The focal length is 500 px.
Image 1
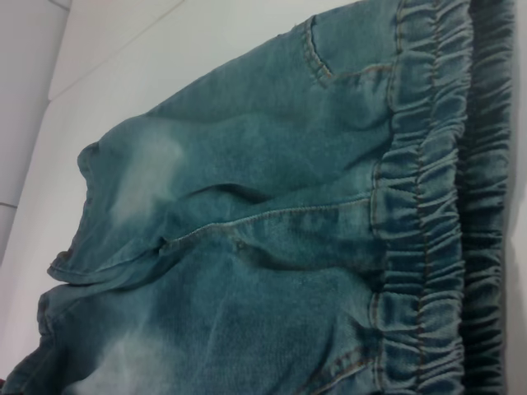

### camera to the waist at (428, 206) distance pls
Around 23.5 cm.

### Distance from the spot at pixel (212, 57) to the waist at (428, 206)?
Best guess: 29.8 cm.

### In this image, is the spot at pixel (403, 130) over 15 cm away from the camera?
Yep

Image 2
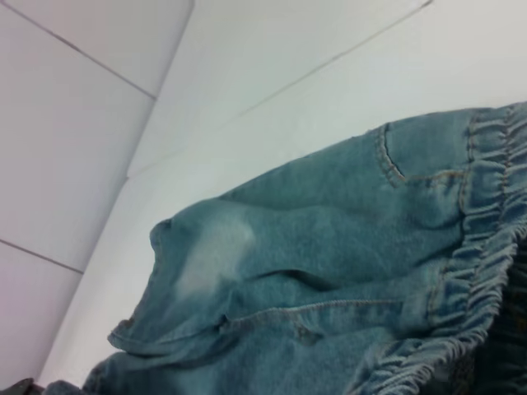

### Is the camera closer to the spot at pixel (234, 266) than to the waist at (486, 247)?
Nope

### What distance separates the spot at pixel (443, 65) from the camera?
37.0 cm from the camera.

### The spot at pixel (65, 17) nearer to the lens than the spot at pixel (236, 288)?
Nope

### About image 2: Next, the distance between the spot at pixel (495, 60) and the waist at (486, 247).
Around 14.3 cm, point to point.

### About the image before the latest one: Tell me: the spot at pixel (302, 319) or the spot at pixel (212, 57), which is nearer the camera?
That would be the spot at pixel (302, 319).

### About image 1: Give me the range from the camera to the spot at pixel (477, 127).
The camera is 24.0 cm from the spot at pixel (477, 127).

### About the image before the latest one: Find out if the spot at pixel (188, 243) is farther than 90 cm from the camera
Nope

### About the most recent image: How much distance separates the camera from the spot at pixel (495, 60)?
It's about 33.2 cm away.

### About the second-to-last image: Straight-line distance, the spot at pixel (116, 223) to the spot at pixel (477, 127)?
~37.3 cm

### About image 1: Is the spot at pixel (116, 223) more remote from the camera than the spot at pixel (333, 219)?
Yep

